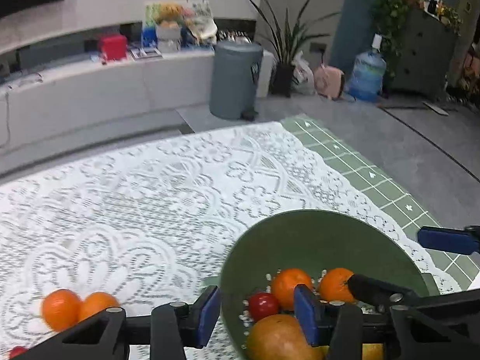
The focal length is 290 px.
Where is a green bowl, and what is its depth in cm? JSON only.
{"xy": [312, 241], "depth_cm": 31.0}
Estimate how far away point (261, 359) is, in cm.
21.1
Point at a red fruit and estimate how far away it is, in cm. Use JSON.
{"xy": [262, 304], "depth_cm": 27.2}
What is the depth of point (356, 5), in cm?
178.9
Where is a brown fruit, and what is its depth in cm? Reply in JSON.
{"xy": [277, 346], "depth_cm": 21.1}
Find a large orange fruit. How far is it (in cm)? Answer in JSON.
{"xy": [282, 286], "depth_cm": 28.2}
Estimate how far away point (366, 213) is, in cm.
43.9
